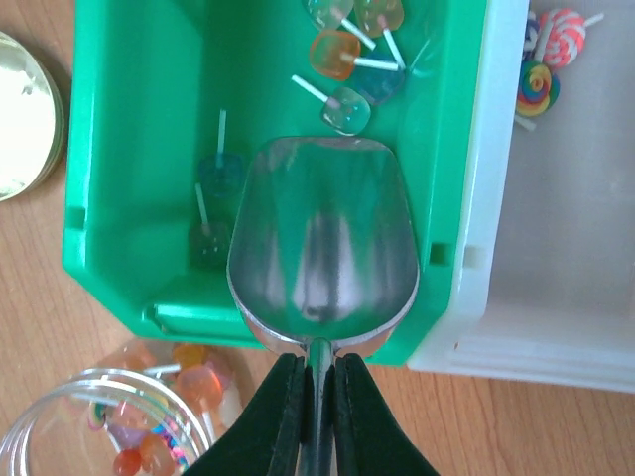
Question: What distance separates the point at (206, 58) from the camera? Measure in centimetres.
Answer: 18.5 centimetres

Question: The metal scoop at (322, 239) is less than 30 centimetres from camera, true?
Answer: yes

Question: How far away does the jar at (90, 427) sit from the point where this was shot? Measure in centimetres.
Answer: 21.1 centimetres

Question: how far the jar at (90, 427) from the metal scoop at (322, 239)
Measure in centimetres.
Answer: 18.3 centimetres

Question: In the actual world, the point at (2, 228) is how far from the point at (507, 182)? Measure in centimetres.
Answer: 26.0 centimetres

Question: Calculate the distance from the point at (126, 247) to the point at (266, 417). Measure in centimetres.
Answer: 10.4 centimetres

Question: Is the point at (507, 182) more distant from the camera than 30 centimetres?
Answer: no

